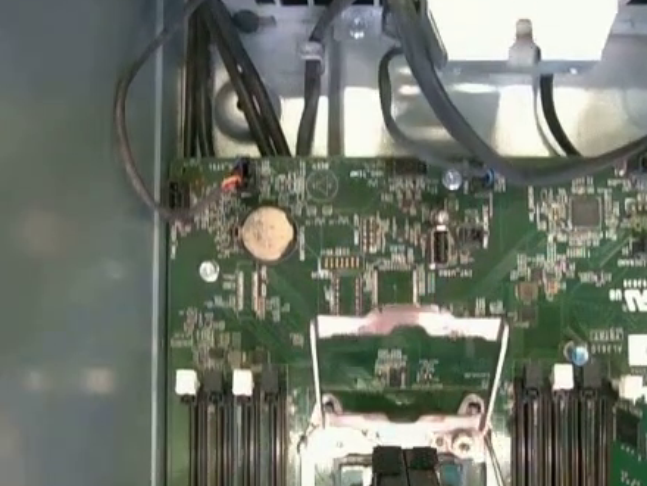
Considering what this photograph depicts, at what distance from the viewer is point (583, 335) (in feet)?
0.71

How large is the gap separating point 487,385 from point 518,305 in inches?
1.29

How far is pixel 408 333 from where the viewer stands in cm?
22.2

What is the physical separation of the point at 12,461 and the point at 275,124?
0.495 ft

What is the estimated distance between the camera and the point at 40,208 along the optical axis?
0.15 metres

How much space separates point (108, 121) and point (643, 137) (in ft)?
0.62

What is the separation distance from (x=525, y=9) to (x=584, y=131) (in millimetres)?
107

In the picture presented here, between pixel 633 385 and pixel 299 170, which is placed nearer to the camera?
pixel 633 385

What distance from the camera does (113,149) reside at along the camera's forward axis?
0.634ft

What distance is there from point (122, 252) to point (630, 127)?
0.20 m

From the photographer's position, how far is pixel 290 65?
249mm

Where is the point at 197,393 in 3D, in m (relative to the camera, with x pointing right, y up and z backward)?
(-0.045, -0.055, -0.216)

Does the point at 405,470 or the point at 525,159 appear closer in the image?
the point at 405,470

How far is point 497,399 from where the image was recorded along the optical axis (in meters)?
0.22

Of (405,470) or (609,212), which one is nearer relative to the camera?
(405,470)

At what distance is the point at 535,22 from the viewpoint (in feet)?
0.47

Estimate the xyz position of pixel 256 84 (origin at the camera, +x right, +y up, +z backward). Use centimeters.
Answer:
(-2.7, 6.4, -24.0)

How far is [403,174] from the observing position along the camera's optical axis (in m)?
0.23

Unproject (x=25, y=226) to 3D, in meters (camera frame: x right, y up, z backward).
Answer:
(-0.072, 0.004, -0.146)

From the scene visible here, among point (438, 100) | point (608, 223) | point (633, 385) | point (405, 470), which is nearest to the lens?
point (405, 470)

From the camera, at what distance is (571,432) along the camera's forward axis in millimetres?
213

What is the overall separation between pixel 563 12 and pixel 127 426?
0.18 m

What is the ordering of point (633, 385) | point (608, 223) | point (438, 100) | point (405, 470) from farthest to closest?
point (608, 223)
point (633, 385)
point (438, 100)
point (405, 470)
